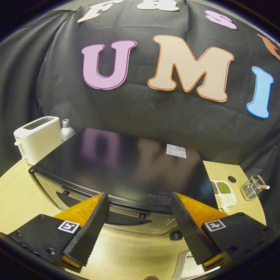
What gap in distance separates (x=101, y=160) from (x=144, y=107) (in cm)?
41.4

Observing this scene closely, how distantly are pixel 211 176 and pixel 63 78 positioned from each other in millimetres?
935

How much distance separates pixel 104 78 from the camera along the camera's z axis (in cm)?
52.4

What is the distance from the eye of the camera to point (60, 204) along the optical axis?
0.708ft

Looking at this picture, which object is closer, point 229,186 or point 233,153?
point 229,186

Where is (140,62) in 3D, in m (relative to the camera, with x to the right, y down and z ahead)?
(-0.001, -0.381, 0.446)

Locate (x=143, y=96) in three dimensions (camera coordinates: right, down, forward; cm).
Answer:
(1.4, -22.2, 53.3)

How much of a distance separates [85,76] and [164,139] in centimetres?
55.2

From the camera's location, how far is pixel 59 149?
221mm

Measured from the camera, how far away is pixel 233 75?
378mm

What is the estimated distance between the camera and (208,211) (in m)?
0.09

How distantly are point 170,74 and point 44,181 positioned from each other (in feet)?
1.83

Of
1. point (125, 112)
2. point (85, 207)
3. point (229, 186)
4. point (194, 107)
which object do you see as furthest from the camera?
point (125, 112)

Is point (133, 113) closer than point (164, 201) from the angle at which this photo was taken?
No

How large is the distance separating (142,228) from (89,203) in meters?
0.15

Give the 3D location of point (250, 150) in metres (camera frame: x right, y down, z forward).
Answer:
(0.648, 0.060, 0.536)

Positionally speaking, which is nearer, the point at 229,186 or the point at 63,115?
the point at 229,186

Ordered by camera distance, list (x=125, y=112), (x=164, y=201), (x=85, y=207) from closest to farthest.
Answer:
(x=85, y=207)
(x=164, y=201)
(x=125, y=112)

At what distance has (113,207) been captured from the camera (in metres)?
0.14

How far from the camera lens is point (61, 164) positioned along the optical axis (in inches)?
7.31

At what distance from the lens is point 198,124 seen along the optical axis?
0.54m

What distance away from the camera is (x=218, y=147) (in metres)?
0.57

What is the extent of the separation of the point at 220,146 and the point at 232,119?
0.580 feet
